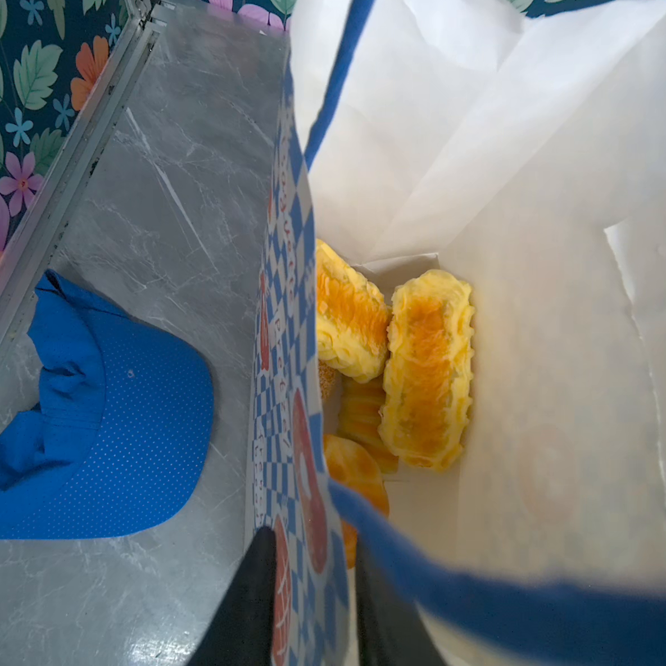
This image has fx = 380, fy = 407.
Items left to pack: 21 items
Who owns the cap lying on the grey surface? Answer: The photo can't tell us who owns the cap.
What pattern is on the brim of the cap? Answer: The brim is covered in small, pale dots.
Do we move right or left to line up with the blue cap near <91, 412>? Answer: With respect to the fingers, the blue cap near <91, 412> is located on the left.
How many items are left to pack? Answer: 21 items
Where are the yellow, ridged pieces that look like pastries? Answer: Inside the paper bag
